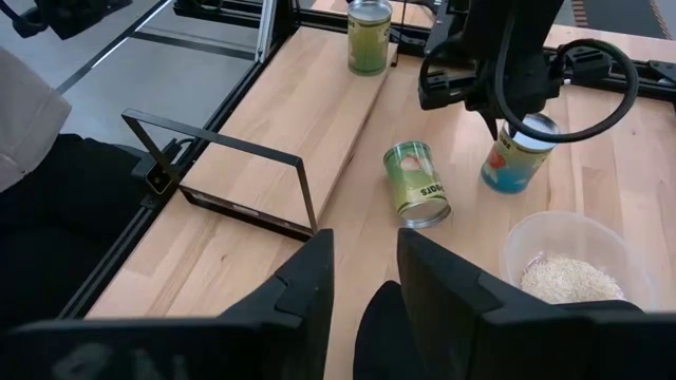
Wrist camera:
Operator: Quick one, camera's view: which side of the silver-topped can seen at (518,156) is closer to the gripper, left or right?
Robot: Left
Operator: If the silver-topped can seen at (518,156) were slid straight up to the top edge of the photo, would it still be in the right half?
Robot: Yes
